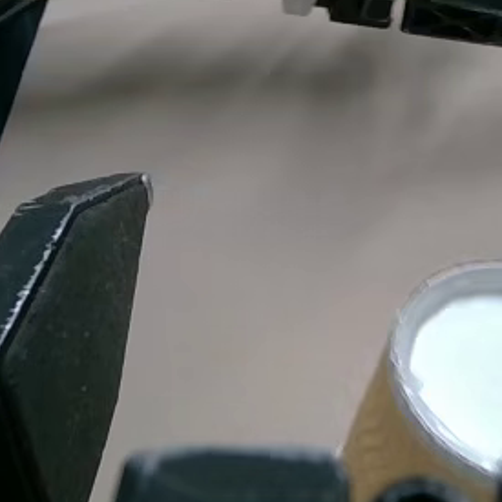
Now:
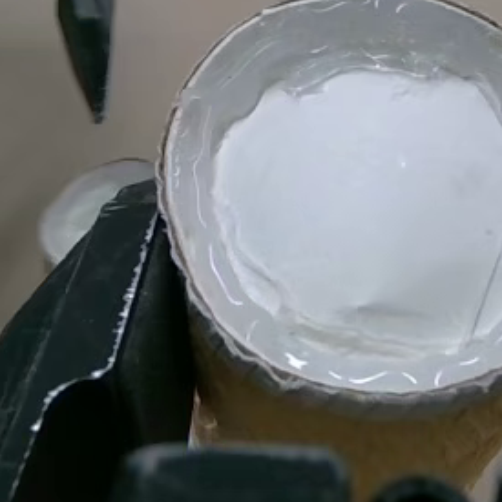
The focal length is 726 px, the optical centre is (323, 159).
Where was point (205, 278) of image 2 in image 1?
moved
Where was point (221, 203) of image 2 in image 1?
moved
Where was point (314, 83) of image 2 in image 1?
moved
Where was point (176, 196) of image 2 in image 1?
moved
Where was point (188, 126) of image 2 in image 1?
moved
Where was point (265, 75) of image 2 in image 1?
moved
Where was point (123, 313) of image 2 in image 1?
on the gripper
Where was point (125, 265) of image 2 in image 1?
on the gripper
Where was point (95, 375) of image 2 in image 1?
on the gripper
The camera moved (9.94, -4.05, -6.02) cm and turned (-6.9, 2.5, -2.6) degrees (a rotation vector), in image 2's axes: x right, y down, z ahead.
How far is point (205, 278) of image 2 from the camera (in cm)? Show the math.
Same point in image 1: it moved, so can't triangulate
Estimated depth: about 7.3 cm
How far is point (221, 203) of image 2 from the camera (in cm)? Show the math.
Same point in image 1: it moved, so can't triangulate
Estimated depth: about 7.9 cm
